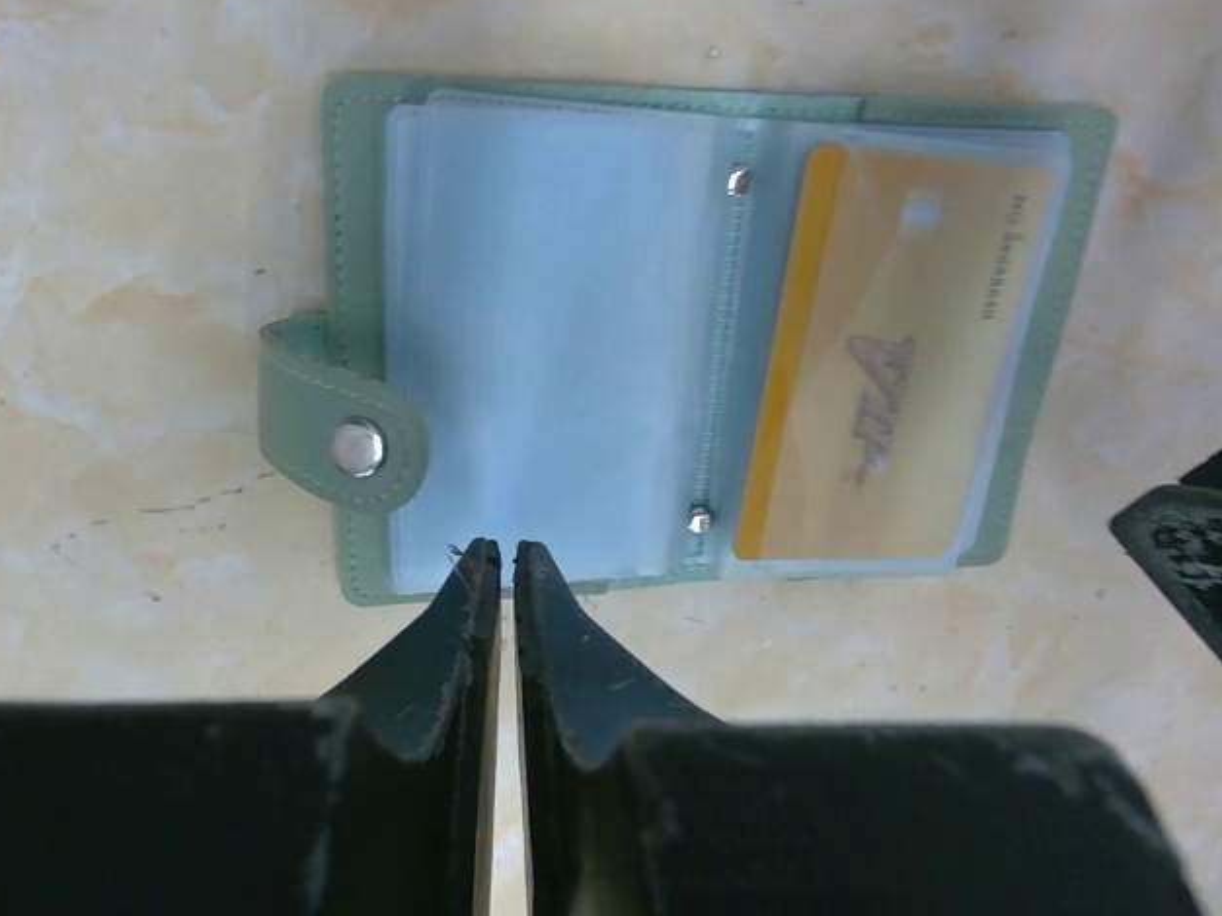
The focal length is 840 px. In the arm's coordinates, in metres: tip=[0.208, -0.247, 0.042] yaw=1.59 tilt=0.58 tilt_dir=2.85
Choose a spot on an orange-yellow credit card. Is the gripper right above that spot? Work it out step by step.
Orange-yellow credit card: at (918, 225)
Where the gripper would land: (475, 493)
Gap right in the image ≈ 0.090 m
Gap up in the image ≈ 0.055 m
Image right, in the arm's axes = (cos(yaw), sin(yaw)) = (cos(1.59), sin(1.59)) = (-0.019, 1.000)
Image up, in the arm's axes = (-sin(yaw), cos(yaw)) = (-1.000, -0.019)
Move = gap right · image right + gap up · image up = 0.090 · (-0.019, 1.000) + 0.055 · (-1.000, -0.019) = (-0.057, 0.089) m
New position = tip + move = (0.208, -0.247) + (-0.057, 0.089) = (0.151, -0.158) m
Distance to move = √((-0.057)² + 0.089²) = 0.106 m
Lined up (within 0.02 m)? 0.106 ≥ 0.02, so no
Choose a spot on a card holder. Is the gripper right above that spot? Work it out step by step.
Card holder: at (626, 254)
Where the gripper would land: (475, 493)
Gap right in the image ≈ 0.030 m
Gap up in the image ≈ 0.049 m
Image right, in the arm's axes = (cos(yaw), sin(yaw)) = (cos(1.59), sin(1.59)) = (-0.019, 1.000)
Image up, in the arm's axes = (-sin(yaw), cos(yaw)) = (-1.000, -0.019)
Move = gap right · image right + gap up · image up = 0.030 · (-0.019, 1.000) + 0.049 · (-1.000, -0.019) = (-0.050, 0.029) m
New position = tip + move = (0.208, -0.247) + (-0.050, 0.029) = (0.158, -0.218) m
Distance to move = √((-0.050)² + 0.029²) = 0.058 m
Lined up (within 0.02 m)? 0.058 ≥ 0.02, so no
